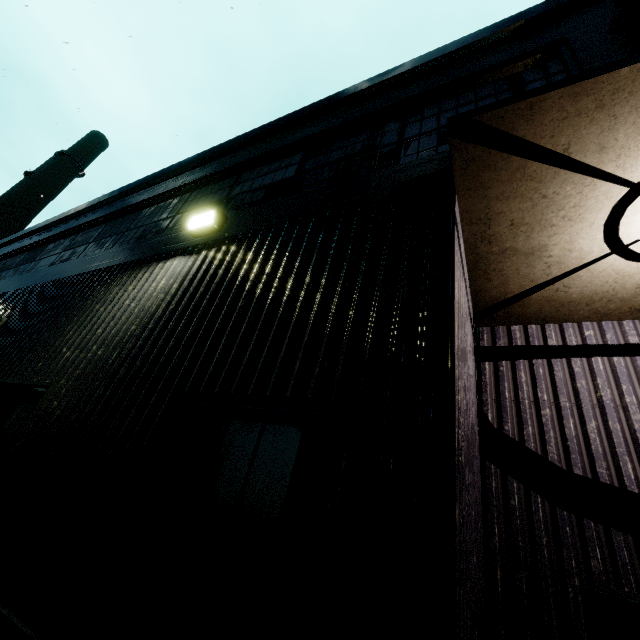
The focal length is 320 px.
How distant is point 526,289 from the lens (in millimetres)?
3277

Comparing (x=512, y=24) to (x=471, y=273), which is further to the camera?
(x=512, y=24)

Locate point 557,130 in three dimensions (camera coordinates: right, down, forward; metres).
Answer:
(1.56, -1.24, 2.10)

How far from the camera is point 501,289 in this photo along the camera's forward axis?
3355 millimetres

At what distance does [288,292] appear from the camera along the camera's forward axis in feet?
8.86

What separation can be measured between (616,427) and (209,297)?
394cm

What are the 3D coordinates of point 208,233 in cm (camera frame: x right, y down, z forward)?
(-142, -110, 407)

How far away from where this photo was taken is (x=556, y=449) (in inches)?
116

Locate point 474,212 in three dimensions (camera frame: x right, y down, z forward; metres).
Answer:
(1.31, -0.91, 2.71)

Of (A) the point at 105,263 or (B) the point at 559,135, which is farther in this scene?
(A) the point at 105,263

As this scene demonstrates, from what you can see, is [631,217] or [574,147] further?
[631,217]

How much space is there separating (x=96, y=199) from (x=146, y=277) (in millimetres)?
5303

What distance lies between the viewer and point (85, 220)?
7.56 meters

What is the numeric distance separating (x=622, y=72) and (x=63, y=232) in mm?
10253

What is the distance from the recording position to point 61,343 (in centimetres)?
405

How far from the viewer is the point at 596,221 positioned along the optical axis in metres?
2.53

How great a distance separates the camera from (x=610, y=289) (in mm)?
3039

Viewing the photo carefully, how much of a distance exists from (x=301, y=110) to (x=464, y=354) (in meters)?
4.60

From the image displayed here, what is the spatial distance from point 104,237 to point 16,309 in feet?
6.56

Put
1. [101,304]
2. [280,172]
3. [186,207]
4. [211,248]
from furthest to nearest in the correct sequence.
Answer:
[186,207], [280,172], [101,304], [211,248]

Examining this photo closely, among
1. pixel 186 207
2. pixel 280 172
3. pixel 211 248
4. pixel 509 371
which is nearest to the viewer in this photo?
pixel 509 371

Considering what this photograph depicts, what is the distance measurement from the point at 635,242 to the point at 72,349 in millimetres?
5732

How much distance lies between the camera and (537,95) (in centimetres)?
198
